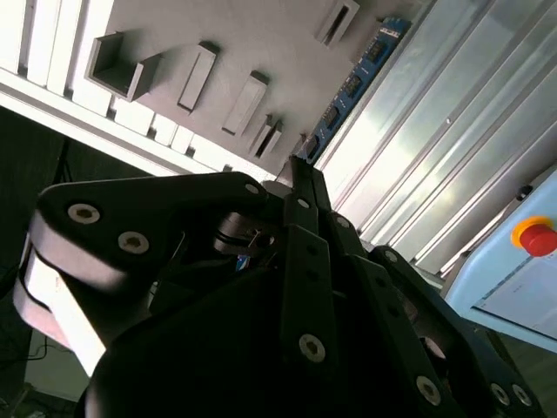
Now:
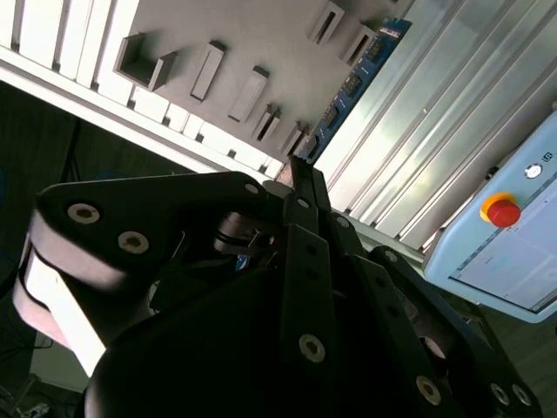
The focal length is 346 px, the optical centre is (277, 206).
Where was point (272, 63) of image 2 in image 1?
[273, 67]
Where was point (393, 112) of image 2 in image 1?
[412, 122]
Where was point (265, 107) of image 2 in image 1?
[264, 118]
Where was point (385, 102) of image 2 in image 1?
[404, 111]
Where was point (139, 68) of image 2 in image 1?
[116, 74]
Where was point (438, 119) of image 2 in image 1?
[463, 132]
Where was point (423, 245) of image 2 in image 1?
[441, 268]
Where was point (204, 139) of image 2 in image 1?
[195, 154]
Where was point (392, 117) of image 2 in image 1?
[410, 127]
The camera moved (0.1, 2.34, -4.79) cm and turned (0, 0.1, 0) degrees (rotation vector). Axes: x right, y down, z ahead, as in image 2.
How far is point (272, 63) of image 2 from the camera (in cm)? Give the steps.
Match in image 1: (273, 67)
Lens distortion: small
Corrected for the turn = (273, 67) rotated by (0, -0.1, 0) degrees = (272, 67)
Disparity in y = 67 - 63 = 4 px, too small to triangulate
Depth by eye ~ 33.5 cm
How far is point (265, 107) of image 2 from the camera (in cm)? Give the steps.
Match in image 1: (264, 118)
Lens distortion: small
Corrected for the turn = (264, 118) rotated by (0, -0.1, 0) degrees = (263, 118)
Disparity in y = 118 - 107 = 11 px
Pixels from centre = 118 - 206 = -88 px
Depth = (focal length * move down - pixels from centre * move ahead) / disparity = (346 * 2.34 - (-88) * (-4.79)) / 11 = (809.64 - 421.52) / 11 = 388.12 / 11 = 35.3 cm
